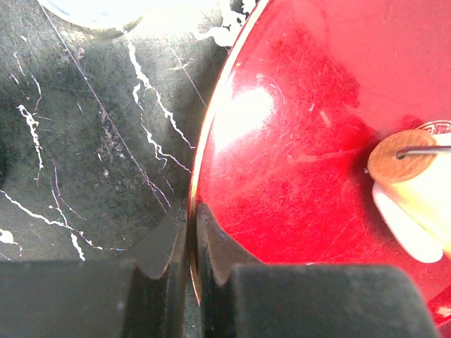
1. Where does the light-brown wooden cylindrical roller located at 424,182 sit laterally compared with the fingertips? Answer in centimetres.
right by 10.2 cm
2. Give me the range from the camera to the light-brown wooden cylindrical roller located at 424,182. Answer in centimetres.
13.2 cm
3. fingers to the red plate located at 347,70 how far
Answer in centimetres.
9.9 cm
